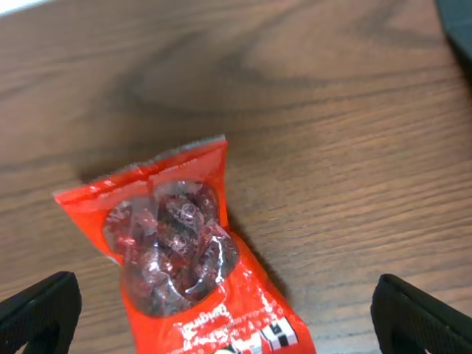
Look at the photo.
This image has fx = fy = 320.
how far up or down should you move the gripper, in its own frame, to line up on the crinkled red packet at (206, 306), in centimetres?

Down: 7.7 cm.

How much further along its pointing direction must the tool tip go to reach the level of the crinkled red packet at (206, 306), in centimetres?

Roughly 6.3 cm.

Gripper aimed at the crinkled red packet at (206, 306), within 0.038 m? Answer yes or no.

No.

